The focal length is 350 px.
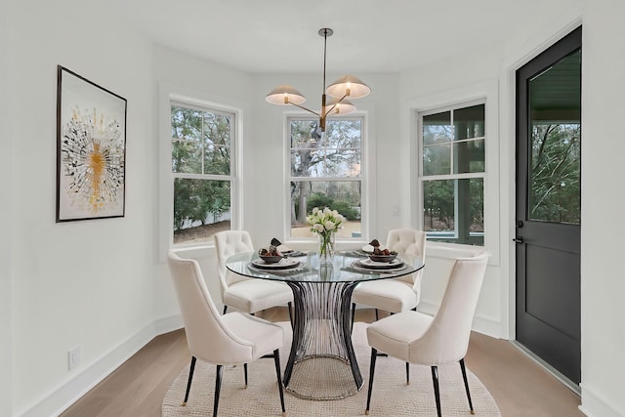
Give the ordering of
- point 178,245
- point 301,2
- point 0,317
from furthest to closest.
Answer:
point 178,245 > point 301,2 > point 0,317

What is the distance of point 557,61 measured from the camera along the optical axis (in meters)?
2.52

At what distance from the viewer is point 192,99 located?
3.44 metres

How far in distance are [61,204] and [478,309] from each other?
3.44m

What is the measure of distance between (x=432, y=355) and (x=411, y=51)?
274 cm

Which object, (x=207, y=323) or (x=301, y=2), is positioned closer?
(x=207, y=323)

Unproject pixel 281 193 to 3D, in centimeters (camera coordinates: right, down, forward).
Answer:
(-34, -16, 396)

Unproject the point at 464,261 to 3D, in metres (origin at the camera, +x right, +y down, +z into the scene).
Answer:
(0.77, 0.27, 1.80)

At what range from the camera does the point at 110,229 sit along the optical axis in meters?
2.63

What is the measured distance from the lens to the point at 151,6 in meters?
2.57

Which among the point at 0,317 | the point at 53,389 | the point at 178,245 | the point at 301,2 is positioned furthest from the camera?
the point at 178,245

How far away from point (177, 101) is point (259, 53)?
919mm

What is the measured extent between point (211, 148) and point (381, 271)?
2.41m

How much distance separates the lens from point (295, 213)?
13.3 feet

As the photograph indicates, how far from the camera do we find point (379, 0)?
2494 millimetres

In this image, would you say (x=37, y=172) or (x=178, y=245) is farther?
(x=178, y=245)

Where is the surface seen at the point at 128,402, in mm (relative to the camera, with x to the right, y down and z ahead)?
(-1119, 1181, 2154)

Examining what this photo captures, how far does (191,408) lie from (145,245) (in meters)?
1.55

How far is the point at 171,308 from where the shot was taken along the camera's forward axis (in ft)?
11.0

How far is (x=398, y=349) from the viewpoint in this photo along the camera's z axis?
194 centimetres

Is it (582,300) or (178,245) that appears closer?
(582,300)

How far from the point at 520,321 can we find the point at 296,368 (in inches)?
76.7

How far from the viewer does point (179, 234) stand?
3.49 metres
